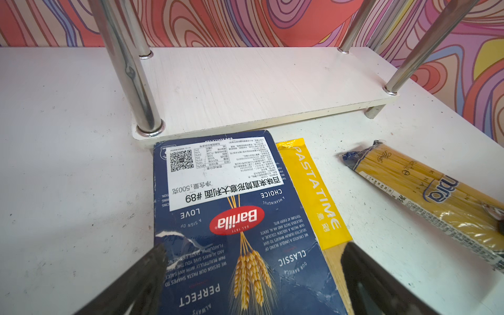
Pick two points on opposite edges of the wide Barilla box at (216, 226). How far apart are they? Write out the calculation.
True size ≈ 13.9 cm
Endpoints: (154, 231), (309, 221)
Size in pixels = √((309 - 154)² + (231 - 221)²) = 155 px
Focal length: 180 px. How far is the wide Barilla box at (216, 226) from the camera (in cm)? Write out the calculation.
Depth = focal length × true size / size in pixels = 180 × 13.9 / 155 = 16.1 cm
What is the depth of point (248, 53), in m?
0.36
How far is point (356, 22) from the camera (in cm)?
41.0
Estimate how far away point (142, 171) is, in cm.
24.3
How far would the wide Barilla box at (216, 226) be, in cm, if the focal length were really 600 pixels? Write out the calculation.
Depth = focal length × true size / size in pixels = 600 × 13.9 / 155 = 53.8 cm
